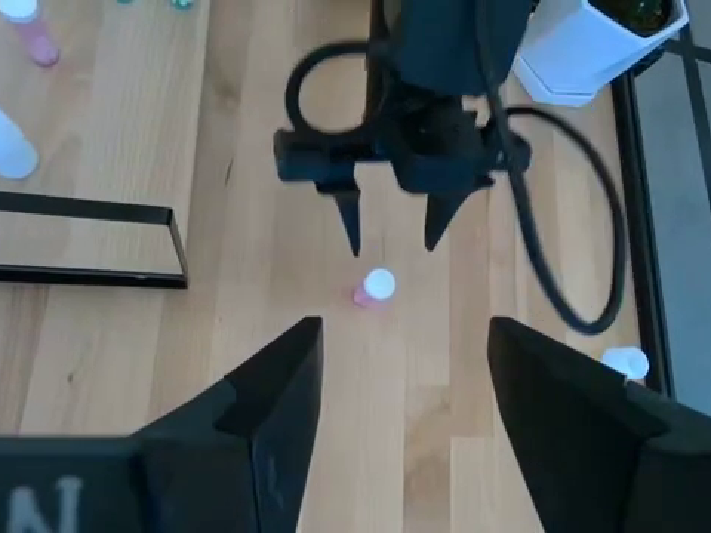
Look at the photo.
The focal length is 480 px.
**The small pink medicine bottle located at [39, 39] is the destination. Which way should the white cap located at [378, 283] be pushed: left or right?**
Left.

**Along the gripper's pointing axis, does a displacement of 420 mm leave the fingertips short of the plane level with the white cap located at [378, 283]?**
No.

**Direction in the image for moving the white cap located at [378, 283] to the small pink medicine bottle located at [39, 39]? Answer up or down.**
Up.

**Does a forward translation of 100 mm leave the gripper's fingertips short of the point level with the small pink medicine bottle located at [39, 39]?**
Yes.

